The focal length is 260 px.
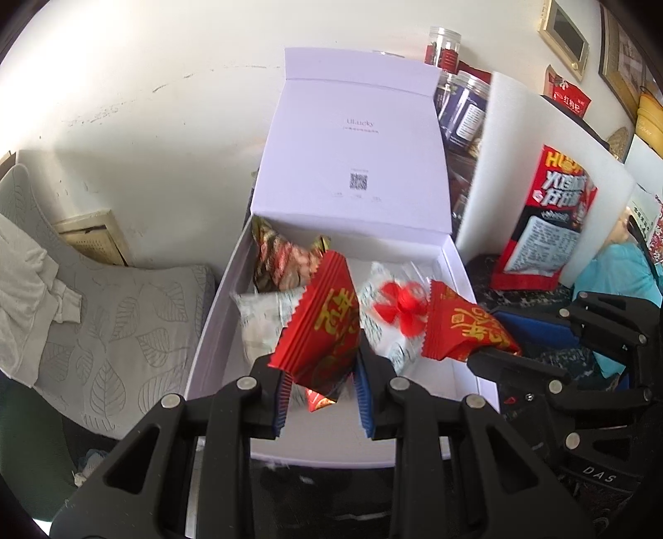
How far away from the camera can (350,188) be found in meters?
0.264

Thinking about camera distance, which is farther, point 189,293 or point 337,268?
point 189,293

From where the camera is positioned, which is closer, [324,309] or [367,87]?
[324,309]

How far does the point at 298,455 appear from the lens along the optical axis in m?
0.157

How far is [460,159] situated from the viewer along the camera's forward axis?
11.97 inches

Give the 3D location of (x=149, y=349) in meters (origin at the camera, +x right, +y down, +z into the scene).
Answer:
(-0.401, 0.193, 0.462)

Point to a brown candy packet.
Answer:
(281, 261)

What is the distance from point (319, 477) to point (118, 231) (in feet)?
2.476

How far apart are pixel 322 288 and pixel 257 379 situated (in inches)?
1.52

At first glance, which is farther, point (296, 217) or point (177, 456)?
point (296, 217)

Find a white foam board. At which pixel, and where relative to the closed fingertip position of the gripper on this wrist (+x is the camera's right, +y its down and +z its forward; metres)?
(509,174), offset (0.190, -0.128, 0.066)

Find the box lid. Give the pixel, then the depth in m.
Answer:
(356, 149), 0.274 m

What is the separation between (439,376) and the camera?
0.675ft

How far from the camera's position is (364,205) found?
0.262m

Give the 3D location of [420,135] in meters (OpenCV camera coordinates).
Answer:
(0.125, -0.169, 0.282)

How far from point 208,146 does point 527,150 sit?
20.96 inches

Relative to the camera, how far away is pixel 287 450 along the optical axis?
0.159 metres

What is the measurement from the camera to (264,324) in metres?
0.184

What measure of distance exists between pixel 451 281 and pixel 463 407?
0.204 meters

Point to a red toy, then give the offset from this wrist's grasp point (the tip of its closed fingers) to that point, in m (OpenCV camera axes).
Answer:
[401, 307], offset (0.063, -0.002, 0.066)

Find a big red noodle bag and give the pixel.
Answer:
(543, 219)

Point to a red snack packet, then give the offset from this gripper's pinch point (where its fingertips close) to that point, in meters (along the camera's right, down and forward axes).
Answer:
[322, 332], offset (0.000, -0.013, -0.050)

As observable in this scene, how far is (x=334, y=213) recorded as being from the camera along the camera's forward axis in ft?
0.851
